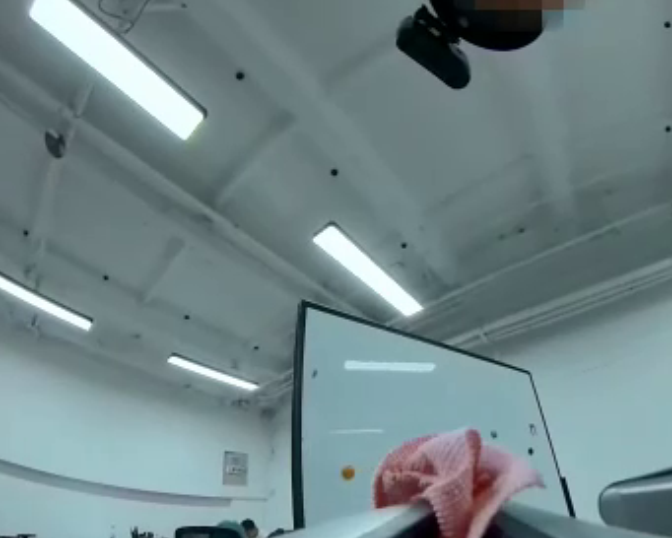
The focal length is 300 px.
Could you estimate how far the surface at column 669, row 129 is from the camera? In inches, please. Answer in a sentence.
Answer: The z-distance from the camera to the surface at column 669, row 129 is 68 inches.
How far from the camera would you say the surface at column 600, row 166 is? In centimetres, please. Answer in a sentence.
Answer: In camera coordinates, the surface at column 600, row 166 has a depth of 224 centimetres.
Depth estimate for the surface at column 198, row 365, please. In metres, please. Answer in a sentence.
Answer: In camera coordinates, the surface at column 198, row 365 has a depth of 3.51 metres.
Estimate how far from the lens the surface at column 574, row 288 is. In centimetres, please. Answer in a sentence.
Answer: From the lens, the surface at column 574, row 288 is about 264 centimetres away.
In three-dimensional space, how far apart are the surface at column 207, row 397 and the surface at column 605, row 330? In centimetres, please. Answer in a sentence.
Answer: The segment joining the surface at column 207, row 397 and the surface at column 605, row 330 has a length of 566 centimetres.
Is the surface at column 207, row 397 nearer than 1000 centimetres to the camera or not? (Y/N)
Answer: Y
